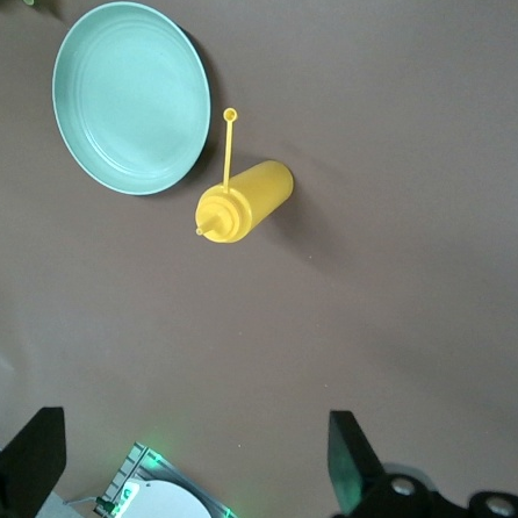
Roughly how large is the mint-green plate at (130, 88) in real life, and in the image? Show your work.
Real size ≈ 19.7 cm
Edge pixels: (131, 2), (131, 193)
Size in pixels = 193 − 2 = 191 px
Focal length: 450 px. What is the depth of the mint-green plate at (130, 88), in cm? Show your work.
Distance = focal length × real size / size in pixels = 450 × 19.7 / 191 = 46.4 cm
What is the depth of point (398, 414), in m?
0.52
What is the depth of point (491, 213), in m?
0.41
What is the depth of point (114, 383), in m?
0.68
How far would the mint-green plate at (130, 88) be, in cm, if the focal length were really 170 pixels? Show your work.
Distance = focal length × real size / size in pixels = 170 × 19.7 / 191 = 17.5 cm
